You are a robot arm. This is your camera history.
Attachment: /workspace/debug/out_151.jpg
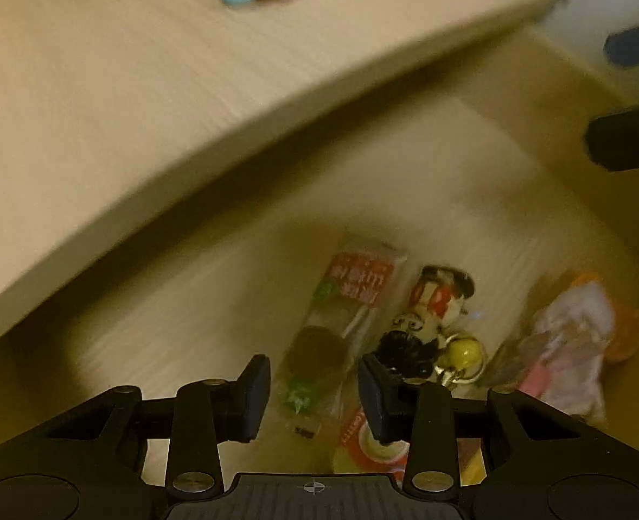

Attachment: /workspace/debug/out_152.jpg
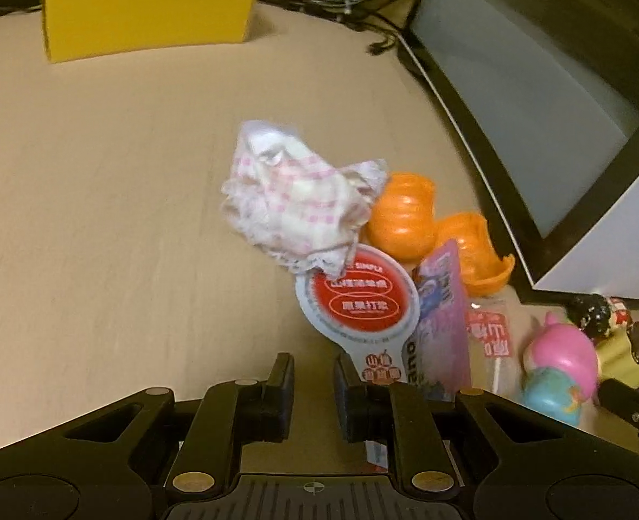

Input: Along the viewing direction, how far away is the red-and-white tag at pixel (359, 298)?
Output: About 20.0 cm from the camera.
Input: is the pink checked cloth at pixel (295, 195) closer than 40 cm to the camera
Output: Yes.
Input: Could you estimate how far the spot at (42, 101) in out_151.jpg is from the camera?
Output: 14.1 cm, roughly.
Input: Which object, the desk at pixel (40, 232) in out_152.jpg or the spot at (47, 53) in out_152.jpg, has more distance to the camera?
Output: The spot at (47, 53) in out_152.jpg.
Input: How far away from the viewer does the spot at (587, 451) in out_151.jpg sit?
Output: The spot at (587, 451) in out_151.jpg sits about 5.9 cm away.
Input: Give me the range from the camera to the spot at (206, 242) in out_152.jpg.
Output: Somewhere near 20.9 cm.
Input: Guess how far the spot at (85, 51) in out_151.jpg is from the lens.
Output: I'd estimate 15.7 cm.
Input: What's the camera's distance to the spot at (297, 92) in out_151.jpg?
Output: The spot at (297, 92) in out_151.jpg sits about 14.2 cm away.
